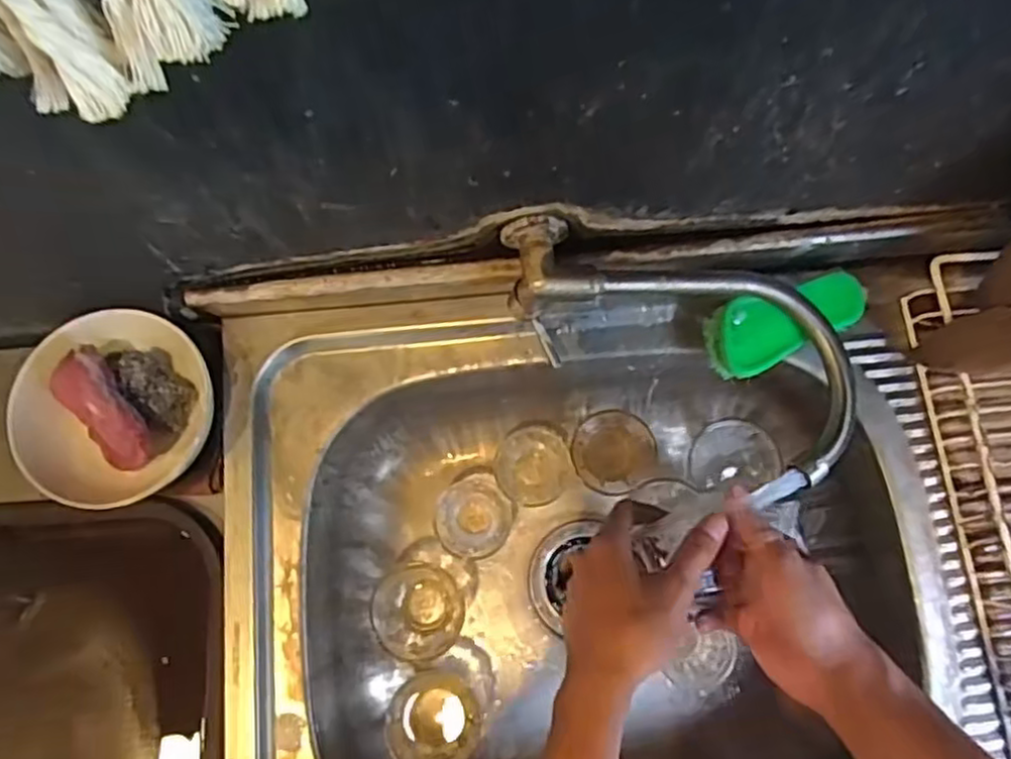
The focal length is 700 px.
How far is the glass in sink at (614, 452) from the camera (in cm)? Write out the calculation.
Edges: (570, 452), (657, 452)
True span: about 8.1 cm
Span in the image = 657 - 570 = 87 px
Depth = focal length * true span / span in the image = 700 * 8.1 / 87 = 65.2 cm
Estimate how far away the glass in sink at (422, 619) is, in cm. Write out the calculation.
Edges: (417, 563), (417, 664)
True span: about 8.9 cm
Span in the image = 664 - 563 = 101 px
Depth = focal length * true span / span in the image = 700 * 8.9 / 101 = 61.7 cm
